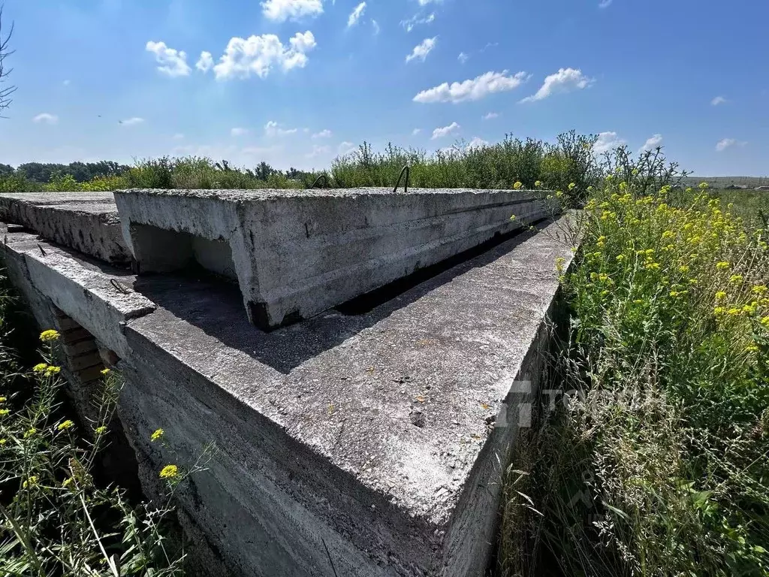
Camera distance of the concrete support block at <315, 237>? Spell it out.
Ten feet
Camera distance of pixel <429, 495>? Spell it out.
Six feet
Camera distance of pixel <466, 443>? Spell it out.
Six feet
